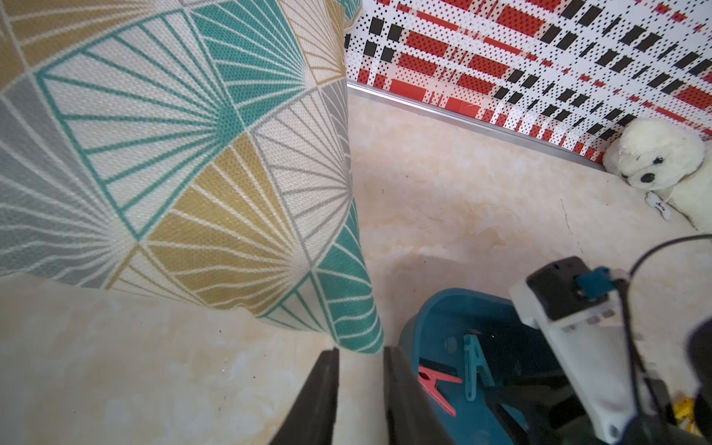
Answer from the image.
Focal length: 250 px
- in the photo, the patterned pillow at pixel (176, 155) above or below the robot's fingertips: above
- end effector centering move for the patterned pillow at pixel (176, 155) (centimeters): left 8.6 / up 6.0
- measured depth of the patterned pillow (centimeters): 11.7
